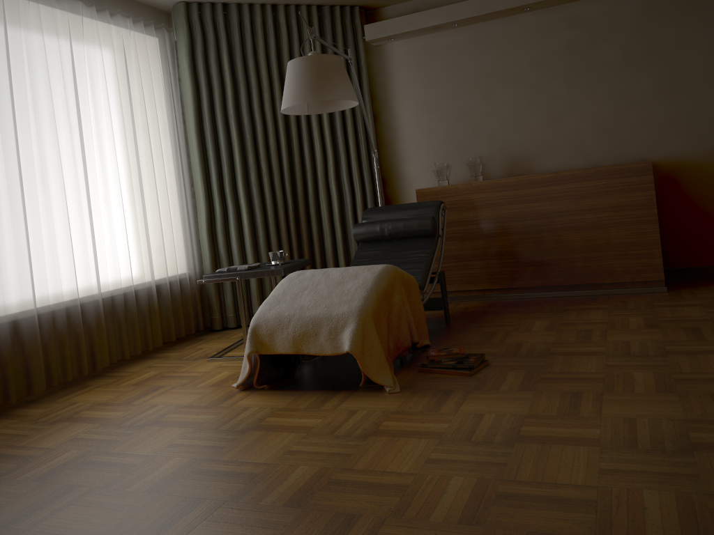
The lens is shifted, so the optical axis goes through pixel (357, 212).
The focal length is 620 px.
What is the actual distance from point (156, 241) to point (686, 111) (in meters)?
3.87

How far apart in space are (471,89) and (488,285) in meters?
1.60

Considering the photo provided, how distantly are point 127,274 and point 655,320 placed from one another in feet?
10.5

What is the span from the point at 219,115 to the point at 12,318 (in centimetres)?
206

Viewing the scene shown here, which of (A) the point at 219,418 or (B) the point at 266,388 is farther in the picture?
(B) the point at 266,388

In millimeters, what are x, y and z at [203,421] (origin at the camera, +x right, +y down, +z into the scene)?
(-650, 891, 2615)

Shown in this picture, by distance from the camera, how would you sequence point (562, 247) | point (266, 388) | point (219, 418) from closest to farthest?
point (219, 418)
point (266, 388)
point (562, 247)

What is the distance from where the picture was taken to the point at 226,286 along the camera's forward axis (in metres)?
4.66

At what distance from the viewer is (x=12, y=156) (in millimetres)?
3272

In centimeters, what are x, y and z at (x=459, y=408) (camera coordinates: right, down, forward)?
(40, 77, 241)

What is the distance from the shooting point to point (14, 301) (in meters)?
3.24

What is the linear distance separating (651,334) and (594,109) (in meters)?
2.08

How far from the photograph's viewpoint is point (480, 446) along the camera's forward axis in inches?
80.2

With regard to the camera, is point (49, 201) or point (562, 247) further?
point (562, 247)

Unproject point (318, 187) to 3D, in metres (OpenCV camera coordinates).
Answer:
(-0.31, -0.20, 5.01)

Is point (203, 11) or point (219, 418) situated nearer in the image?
point (219, 418)

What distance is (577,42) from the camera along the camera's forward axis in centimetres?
468

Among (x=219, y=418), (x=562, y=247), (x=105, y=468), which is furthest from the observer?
(x=562, y=247)

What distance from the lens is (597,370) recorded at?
268 centimetres

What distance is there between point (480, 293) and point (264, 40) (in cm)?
257

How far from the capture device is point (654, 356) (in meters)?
2.79

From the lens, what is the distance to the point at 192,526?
68.2 inches

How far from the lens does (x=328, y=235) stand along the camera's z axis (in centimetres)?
501
